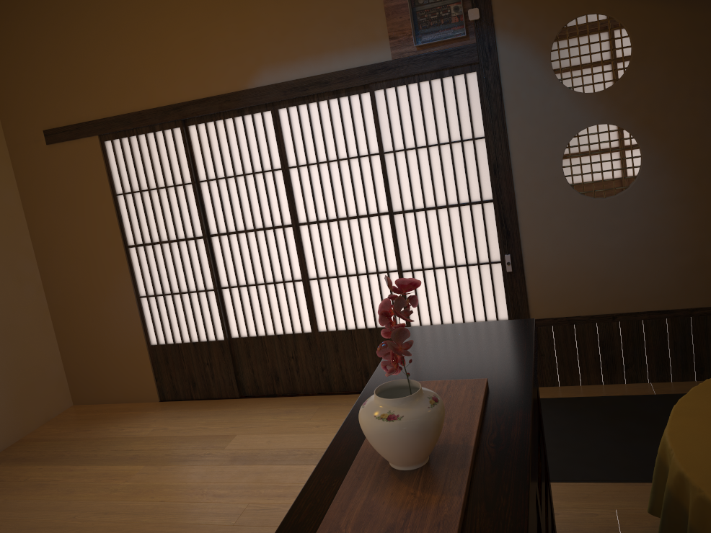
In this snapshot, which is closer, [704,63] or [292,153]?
[704,63]

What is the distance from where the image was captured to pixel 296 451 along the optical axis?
12.1ft

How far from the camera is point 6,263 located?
4572 millimetres

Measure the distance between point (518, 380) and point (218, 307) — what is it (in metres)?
3.07

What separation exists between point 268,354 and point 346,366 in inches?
22.6

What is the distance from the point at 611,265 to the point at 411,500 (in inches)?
111

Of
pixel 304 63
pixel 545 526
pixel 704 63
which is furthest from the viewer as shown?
pixel 304 63

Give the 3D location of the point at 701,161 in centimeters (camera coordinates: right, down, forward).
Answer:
(187, -57, 345)

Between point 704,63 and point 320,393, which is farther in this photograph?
point 320,393

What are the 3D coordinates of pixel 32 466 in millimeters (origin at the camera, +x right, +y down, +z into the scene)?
(-2049, 1266, 4089)

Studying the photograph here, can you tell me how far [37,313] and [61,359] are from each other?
0.43m

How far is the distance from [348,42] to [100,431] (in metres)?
3.10

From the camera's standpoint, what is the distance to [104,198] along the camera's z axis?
454cm

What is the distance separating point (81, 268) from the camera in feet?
15.6

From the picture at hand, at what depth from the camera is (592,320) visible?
12.5 ft

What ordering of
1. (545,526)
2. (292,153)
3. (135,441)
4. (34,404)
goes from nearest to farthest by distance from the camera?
1. (545,526)
2. (135,441)
3. (34,404)
4. (292,153)

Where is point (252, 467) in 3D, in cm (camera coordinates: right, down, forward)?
(-57, 112, 360)

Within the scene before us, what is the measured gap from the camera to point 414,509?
4.09 feet

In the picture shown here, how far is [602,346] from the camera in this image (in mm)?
3825

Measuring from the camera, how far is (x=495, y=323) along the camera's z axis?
2.30 meters

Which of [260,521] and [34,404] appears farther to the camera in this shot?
[34,404]

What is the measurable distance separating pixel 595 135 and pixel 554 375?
1083cm

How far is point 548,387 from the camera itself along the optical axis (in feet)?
13.0
